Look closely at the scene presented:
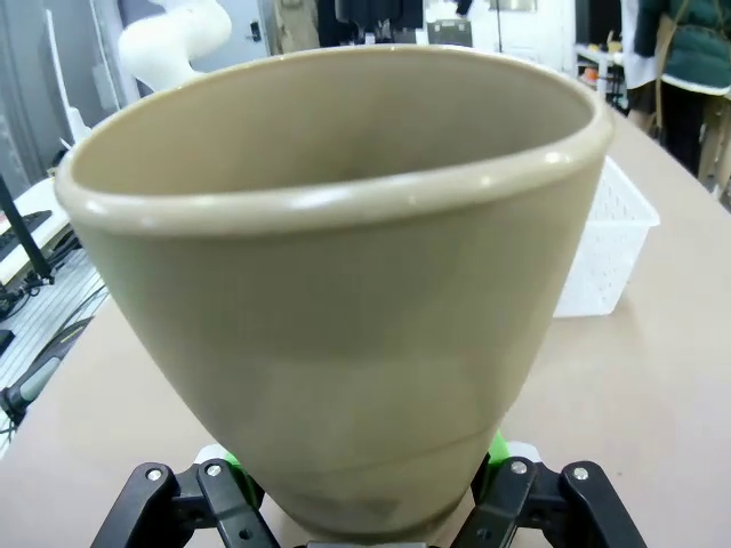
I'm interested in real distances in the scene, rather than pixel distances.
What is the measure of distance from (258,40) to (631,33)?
3.11 metres

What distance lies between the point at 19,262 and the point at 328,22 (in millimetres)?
3446

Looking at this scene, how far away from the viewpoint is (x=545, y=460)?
0.17m

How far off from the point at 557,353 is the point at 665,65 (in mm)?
1682

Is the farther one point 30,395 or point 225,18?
point 225,18

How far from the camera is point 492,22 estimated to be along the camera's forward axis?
9.988 feet

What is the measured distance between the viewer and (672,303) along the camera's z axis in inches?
8.99

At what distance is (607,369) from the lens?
20.1 centimetres

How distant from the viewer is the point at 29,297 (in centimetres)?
62.7

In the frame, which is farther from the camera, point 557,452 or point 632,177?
point 632,177

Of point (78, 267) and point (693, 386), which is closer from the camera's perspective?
point (693, 386)

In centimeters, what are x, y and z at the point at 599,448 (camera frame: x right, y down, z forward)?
(11.0, 7.6, 16.7)

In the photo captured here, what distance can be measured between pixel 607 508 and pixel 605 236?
0.488 feet

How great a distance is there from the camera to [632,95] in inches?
65.71

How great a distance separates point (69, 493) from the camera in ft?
0.57

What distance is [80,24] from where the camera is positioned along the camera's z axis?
2.18m

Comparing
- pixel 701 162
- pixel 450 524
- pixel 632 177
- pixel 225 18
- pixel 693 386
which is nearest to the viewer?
pixel 450 524

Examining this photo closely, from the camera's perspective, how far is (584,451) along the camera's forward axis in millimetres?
167

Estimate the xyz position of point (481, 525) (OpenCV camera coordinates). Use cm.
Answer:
(2.4, 5.1, 7.7)

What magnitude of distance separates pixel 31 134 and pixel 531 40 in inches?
163.47

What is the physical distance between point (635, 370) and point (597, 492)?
0.15 m

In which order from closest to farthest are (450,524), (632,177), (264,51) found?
(450,524) → (632,177) → (264,51)

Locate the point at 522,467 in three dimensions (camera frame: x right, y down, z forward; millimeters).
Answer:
(40, 46, 95)
